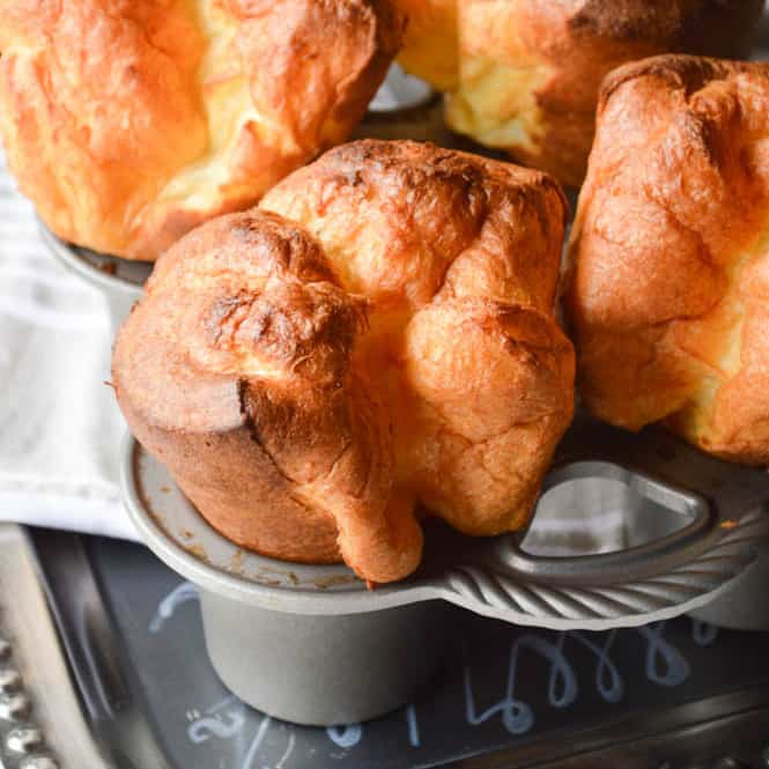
Prompt: what depth is the golden baked bread located at [359, 355] at
[metres] Reply in plain English.
Response: Maybe 0.39 metres.

Prompt: gripper aperture needed for the golden baked bread located at [359, 355] in metres? Reply in plain English.
Response: Around 0.10 metres across.

Prompt: what is distance of the pan handle located at [618, 559] to the camera
[metres] Reply in plain English.
Response: It's about 0.41 metres away.

